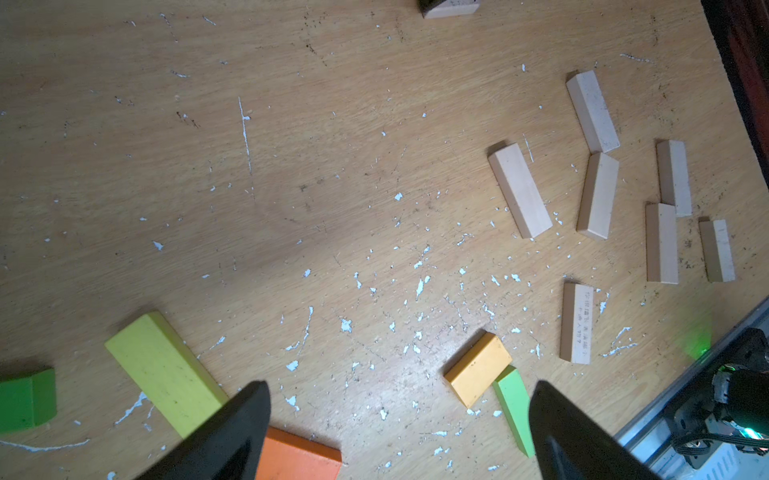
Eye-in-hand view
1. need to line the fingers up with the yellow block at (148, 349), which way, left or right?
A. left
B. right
A. left
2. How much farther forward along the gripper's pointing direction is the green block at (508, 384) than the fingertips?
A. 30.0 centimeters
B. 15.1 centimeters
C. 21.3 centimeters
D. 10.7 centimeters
D. 10.7 centimeters
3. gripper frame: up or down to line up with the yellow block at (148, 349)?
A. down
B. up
A. down
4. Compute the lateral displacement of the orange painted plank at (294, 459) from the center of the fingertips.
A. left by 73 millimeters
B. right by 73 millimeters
A. left by 73 millimeters
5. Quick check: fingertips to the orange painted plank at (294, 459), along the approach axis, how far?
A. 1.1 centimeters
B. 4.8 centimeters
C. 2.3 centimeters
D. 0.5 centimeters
B. 4.8 centimeters
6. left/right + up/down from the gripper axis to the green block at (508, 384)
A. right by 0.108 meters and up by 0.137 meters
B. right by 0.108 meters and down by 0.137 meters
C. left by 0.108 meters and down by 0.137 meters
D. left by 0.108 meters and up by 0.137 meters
B. right by 0.108 meters and down by 0.137 meters
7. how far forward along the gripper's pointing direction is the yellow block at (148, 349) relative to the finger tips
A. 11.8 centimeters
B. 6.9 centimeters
B. 6.9 centimeters
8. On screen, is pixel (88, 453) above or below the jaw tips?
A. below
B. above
A. below
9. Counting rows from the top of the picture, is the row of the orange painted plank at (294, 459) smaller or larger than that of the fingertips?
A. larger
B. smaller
A. larger
